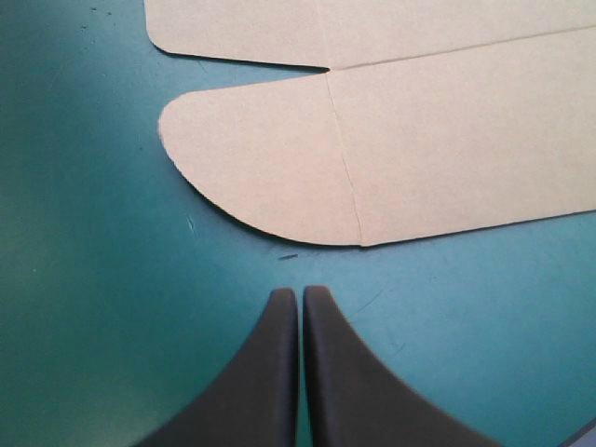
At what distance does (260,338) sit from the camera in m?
0.09

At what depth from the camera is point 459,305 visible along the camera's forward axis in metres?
0.21

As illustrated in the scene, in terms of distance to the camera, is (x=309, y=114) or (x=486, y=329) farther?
(x=309, y=114)

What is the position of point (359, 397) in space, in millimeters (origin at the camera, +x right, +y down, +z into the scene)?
(10, 30, 70)

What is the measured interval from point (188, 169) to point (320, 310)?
158 millimetres

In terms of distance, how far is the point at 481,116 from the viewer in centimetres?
24.4

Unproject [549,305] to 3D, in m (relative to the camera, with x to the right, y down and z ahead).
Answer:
(0.117, 0.048, 0.214)

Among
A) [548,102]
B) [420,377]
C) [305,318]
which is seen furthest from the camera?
[548,102]

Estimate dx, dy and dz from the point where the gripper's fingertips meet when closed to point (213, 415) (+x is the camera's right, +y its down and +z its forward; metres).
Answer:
(-0.013, -0.001, -0.054)

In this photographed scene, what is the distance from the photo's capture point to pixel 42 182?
24.4cm

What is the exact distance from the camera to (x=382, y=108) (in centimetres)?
24.8

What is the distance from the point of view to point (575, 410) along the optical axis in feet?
0.66

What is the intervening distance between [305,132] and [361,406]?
0.19 metres

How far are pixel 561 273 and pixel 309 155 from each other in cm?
13.2

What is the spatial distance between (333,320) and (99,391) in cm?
16.1

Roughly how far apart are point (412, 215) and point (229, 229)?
3.59 inches

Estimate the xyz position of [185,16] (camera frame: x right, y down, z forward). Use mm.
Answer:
(-64, -108, 272)

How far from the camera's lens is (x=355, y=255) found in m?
0.22

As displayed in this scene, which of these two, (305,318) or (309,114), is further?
(309,114)

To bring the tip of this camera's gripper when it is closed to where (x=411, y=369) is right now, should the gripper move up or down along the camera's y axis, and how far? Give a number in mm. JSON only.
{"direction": "down", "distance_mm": 44}

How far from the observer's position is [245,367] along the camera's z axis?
0.08 metres

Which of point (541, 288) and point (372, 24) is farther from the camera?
point (372, 24)

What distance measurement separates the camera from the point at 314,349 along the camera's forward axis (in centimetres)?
8.8

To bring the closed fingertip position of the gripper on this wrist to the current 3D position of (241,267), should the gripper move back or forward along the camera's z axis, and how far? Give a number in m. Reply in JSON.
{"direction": "forward", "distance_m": 0.105}

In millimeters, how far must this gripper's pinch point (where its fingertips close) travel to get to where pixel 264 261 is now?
106

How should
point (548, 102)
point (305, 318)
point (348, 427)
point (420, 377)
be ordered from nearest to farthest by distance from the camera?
point (348, 427) → point (305, 318) → point (420, 377) → point (548, 102)

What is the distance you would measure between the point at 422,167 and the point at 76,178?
7.07 inches
